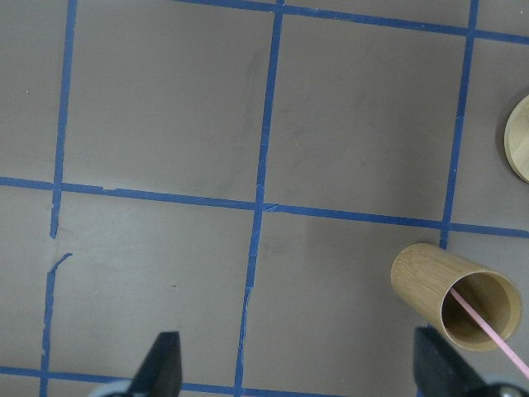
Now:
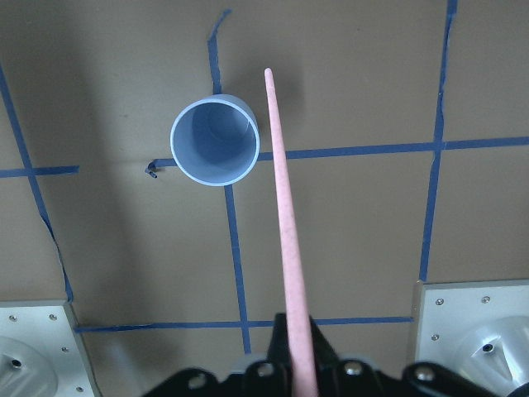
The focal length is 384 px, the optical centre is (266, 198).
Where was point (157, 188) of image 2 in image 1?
out of view
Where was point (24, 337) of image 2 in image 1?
out of view
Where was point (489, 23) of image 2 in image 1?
[278, 298]
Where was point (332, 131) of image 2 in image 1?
hidden
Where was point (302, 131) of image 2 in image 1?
[118, 360]
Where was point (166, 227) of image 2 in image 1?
out of view
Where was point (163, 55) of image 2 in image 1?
[7, 278]
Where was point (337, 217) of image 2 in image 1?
out of view
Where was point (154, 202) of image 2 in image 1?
out of view
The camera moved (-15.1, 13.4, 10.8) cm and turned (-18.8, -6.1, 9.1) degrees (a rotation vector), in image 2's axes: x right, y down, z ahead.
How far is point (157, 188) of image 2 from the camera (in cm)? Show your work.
In image 1: out of view, so can't triangulate
Estimated depth ≈ 47.1 cm
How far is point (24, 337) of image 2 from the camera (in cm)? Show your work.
In image 1: out of view, so can't triangulate
Estimated depth ≈ 56.2 cm
